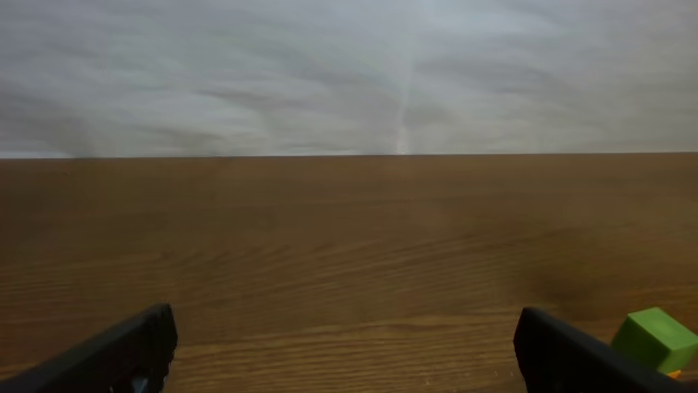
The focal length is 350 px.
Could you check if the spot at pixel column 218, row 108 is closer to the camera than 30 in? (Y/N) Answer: Y
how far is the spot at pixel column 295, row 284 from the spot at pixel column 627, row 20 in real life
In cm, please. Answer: 75.1 cm
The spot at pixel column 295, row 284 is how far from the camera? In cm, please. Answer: 36.0 cm
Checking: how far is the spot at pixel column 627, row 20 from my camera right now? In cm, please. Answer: 63.6 cm
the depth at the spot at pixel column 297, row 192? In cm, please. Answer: 52.6 cm
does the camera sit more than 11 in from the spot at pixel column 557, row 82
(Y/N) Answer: Y
